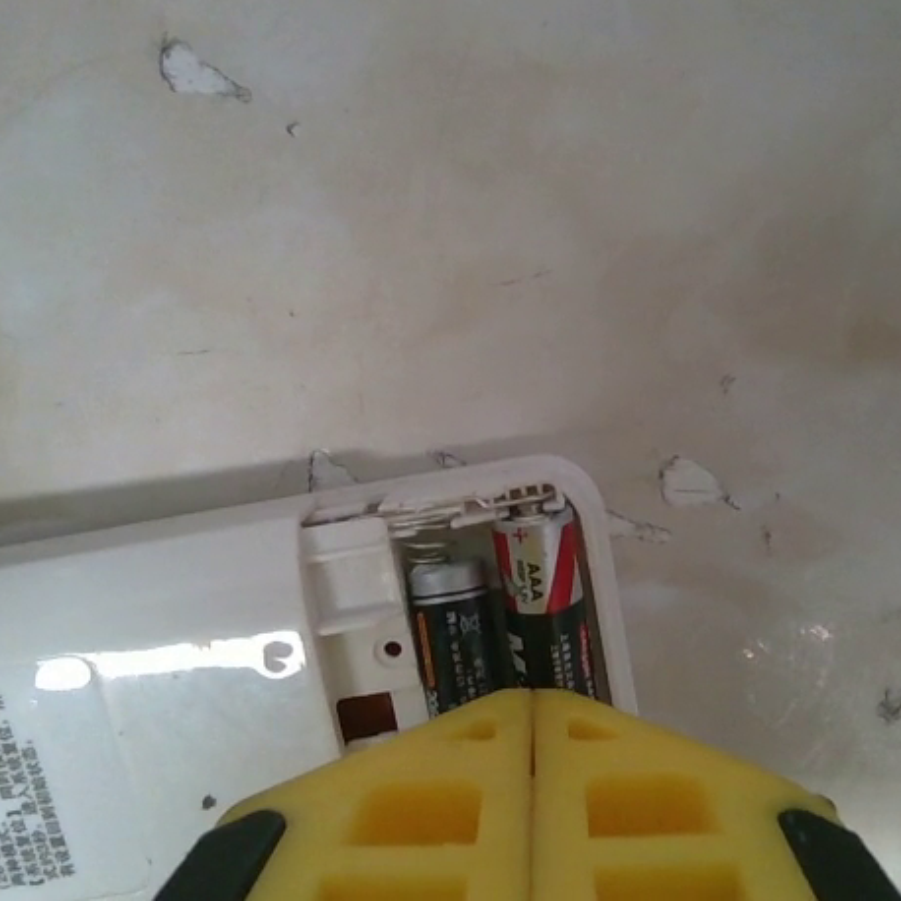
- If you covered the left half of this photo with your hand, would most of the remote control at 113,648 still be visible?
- No
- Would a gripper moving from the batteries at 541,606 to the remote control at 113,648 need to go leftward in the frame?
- Yes
